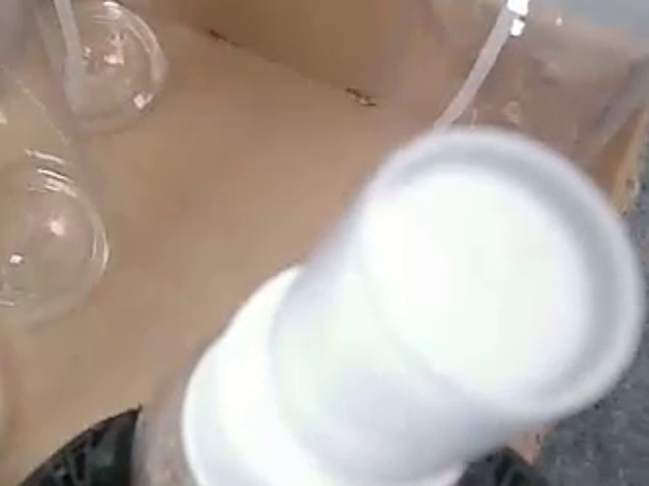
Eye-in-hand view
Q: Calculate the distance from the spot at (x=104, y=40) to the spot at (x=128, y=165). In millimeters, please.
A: 38
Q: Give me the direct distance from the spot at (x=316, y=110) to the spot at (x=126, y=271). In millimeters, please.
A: 72
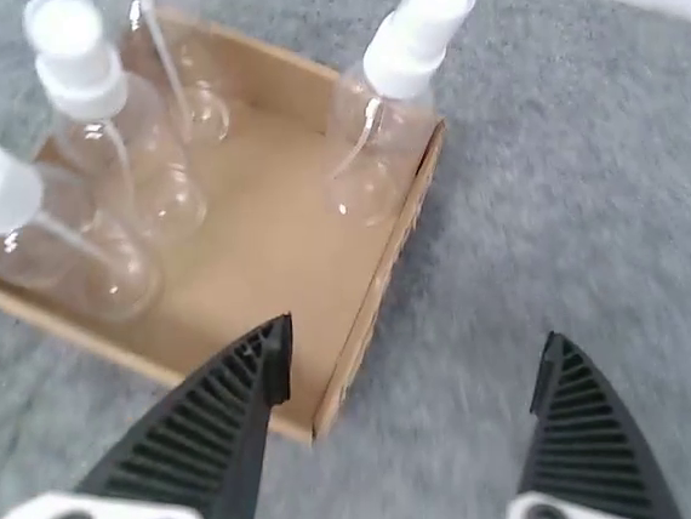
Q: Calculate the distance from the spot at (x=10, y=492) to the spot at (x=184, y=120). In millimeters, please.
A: 197
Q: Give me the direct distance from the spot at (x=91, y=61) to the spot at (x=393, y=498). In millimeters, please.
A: 218
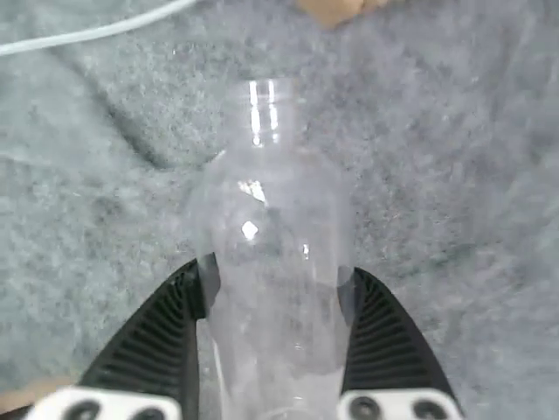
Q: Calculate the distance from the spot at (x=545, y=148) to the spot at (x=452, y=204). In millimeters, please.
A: 49
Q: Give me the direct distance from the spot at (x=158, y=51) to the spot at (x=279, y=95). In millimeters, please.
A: 52
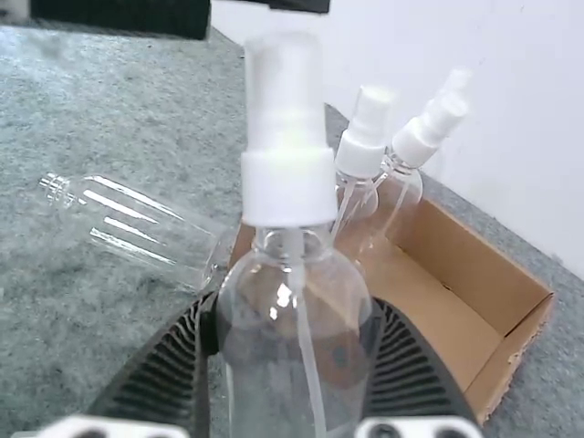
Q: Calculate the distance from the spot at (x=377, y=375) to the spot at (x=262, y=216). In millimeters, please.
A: 46
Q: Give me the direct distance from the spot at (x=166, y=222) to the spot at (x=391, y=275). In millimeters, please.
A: 181
